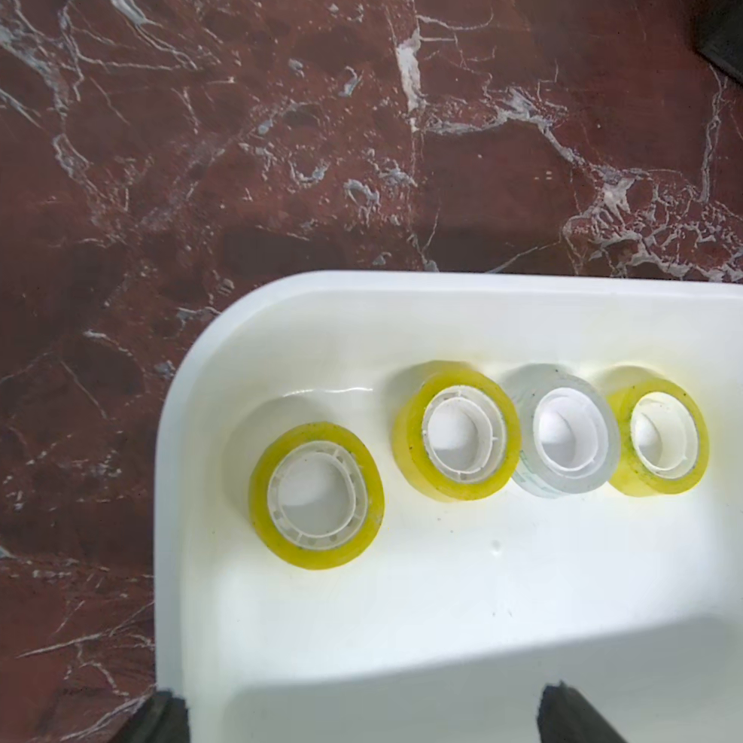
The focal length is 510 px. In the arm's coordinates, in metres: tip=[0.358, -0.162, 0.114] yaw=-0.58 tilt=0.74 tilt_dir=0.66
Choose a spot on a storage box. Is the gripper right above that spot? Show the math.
Storage box: at (503, 284)
Going straight down, the gripper lands at: (288, 630)
Error right in the image ≈ 0.055 m
Error up in the image ≈ 0.102 m
Image right, in the arm's axes = (cos(yaw), sin(yaw)) = (cos(-0.58), sin(-0.58)) = (0.836, -0.548)
Image up, in the arm's axes = (-sin(yaw), cos(yaw)) = (0.548, 0.836)
Move = error right · image right + error up · image up = 0.055 · (0.836, -0.548) + 0.102 · (0.548, 0.836) = (0.102, 0.055) m
Target = tip + move = (0.358, -0.162) + (0.102, 0.055) = (0.460, -0.107) m
Length of the move = √(0.102² + 0.055²) = 0.116 m
Lined up (within 0.02 m)? 0.116 ≥ 0.02, so no
